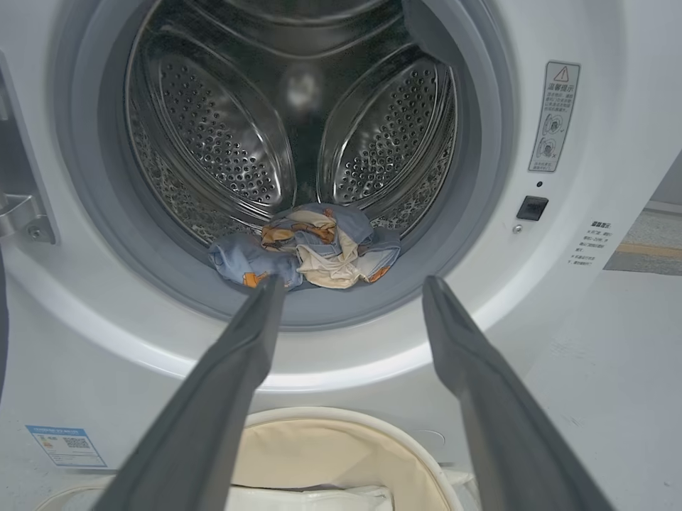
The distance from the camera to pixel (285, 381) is 0.413 m.
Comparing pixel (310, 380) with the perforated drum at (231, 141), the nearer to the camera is pixel (310, 380).
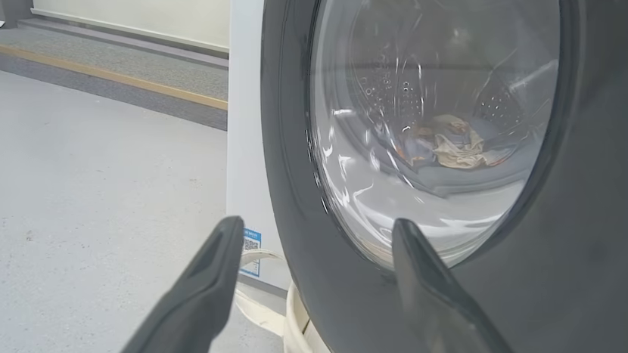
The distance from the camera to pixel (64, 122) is 1.301 m.
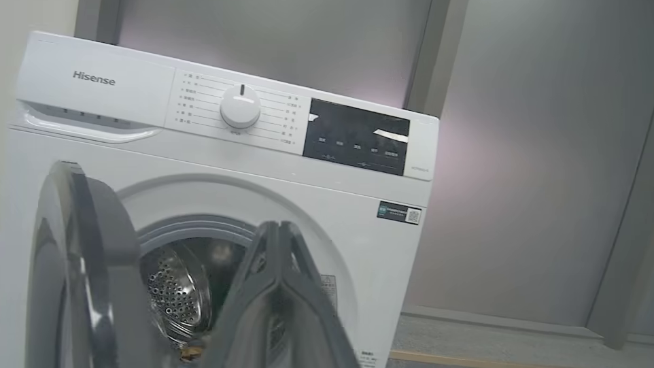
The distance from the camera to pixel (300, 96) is 0.464 m.
